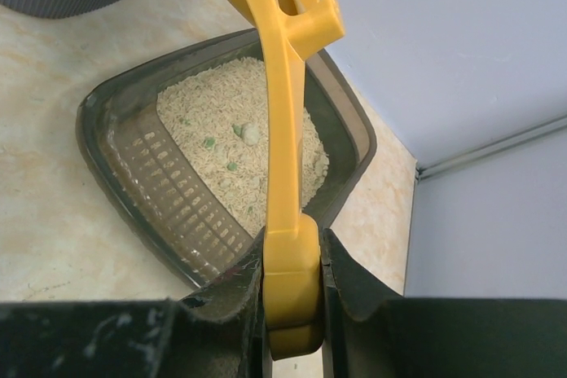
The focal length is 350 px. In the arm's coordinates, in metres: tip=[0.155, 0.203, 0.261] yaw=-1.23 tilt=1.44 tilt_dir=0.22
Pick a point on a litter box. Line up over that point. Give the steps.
Litter box: at (174, 213)
Going straight down, the gripper lands at: (109, 312)
Error right in the picture ≈ 0.010 m
Error up in the picture ≈ 0.073 m
Picture right, in the arm's axes = (cos(yaw), sin(yaw)) = (cos(-1.23), sin(-1.23)) = (0.334, -0.942)
Picture up, in the arm's axes = (-sin(yaw), cos(yaw)) = (0.942, 0.334)
Move = error right × picture right + error up × picture up = 0.010 × (0.334, -0.942) + 0.073 × (0.942, 0.334) = (0.072, 0.015) m
New position = tip + move = (0.155, 0.203) + (0.072, 0.015) = (0.227, 0.218) m
Distance to move = √(0.072² + 0.015²) = 0.074 m
Lined up to begin with (within 0.02 m)? 0.074 ≥ 0.02, so no
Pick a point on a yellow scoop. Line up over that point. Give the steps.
Yellow scoop: at (294, 19)
Going straight down, the gripper lands at: (109, 312)
Error right in the picture ≈ -0.046 m (as if seen from straight overhead; perspective puts the point's pixel right of the landing spot)
Error up in the picture ≈ 0.051 m
Picture right, in the arm's axes = (cos(yaw), sin(yaw)) = (cos(-1.23), sin(-1.23)) = (0.334, -0.942)
Picture up, in the arm's axes = (-sin(yaw), cos(yaw)) = (0.942, 0.334)
Move = error right × picture right + error up × picture up = -0.046 × (0.334, -0.942) + 0.051 × (0.942, 0.334) = (0.033, 0.060) m
New position = tip + move = (0.155, 0.203) + (0.033, 0.060) = (0.188, 0.263) m
Distance to move = √(0.033² + 0.060²) = 0.068 m
Lined up to begin with (within 0.02 m)? 0.068 ≥ 0.02, so no
